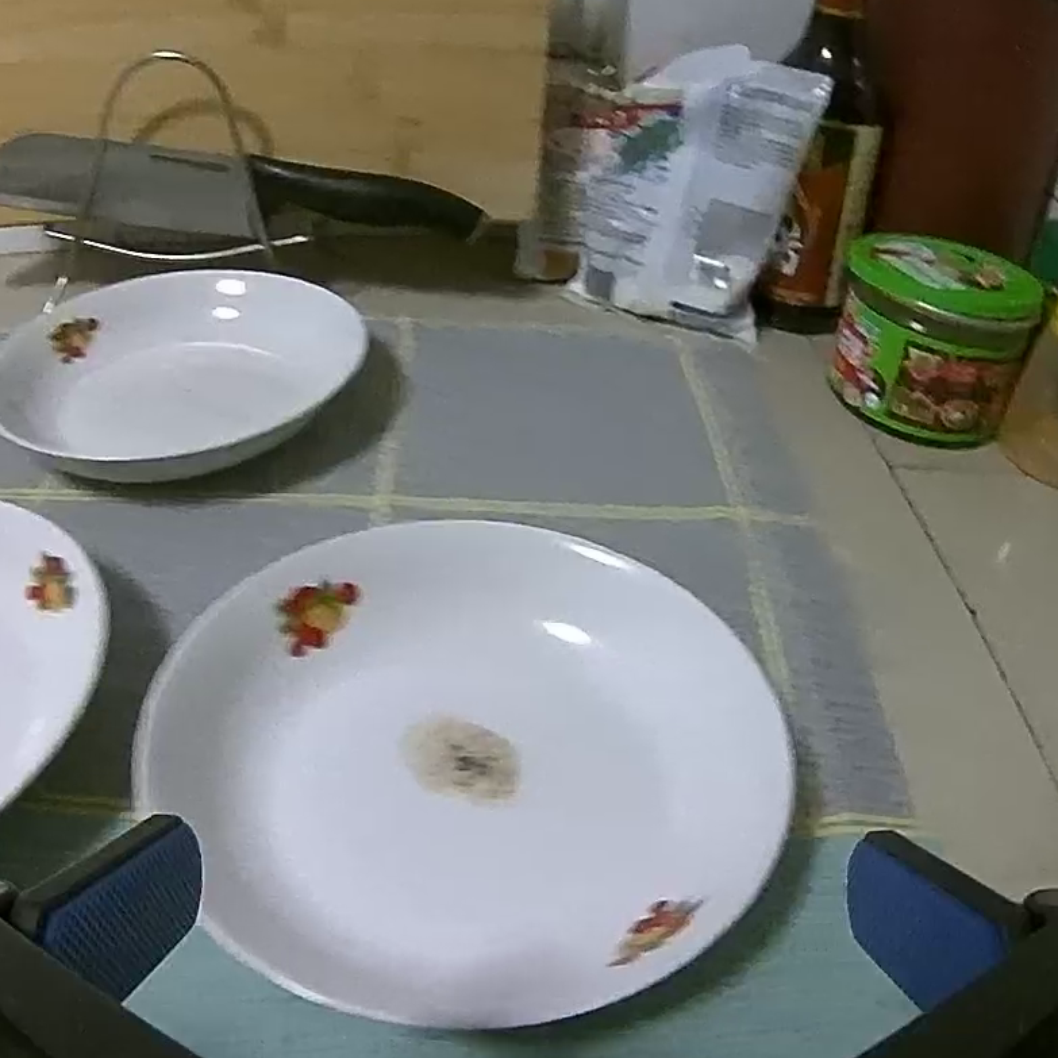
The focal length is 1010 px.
Can the hand, opened 350 mm, get around the white fruit-print plate seen at column 476, row 772? Return a boolean. True
If you measured from the camera, would the green-lidded jar seen at column 941, row 320 or the white fruit-print plate seen at column 476, row 772 be closer? The white fruit-print plate.
